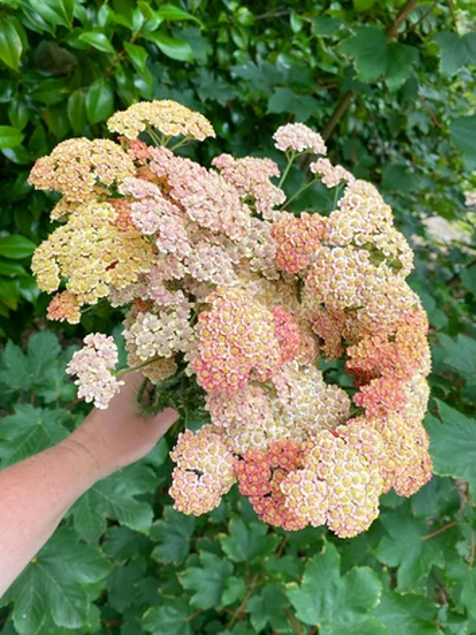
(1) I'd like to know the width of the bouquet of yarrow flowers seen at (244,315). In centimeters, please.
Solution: It's about 33.3 centimeters across.
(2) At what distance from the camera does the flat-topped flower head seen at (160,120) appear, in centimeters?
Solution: Around 63.3 centimeters.
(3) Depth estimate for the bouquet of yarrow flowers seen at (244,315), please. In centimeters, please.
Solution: The bouquet of yarrow flowers seen at (244,315) sits about 57.5 centimeters away.
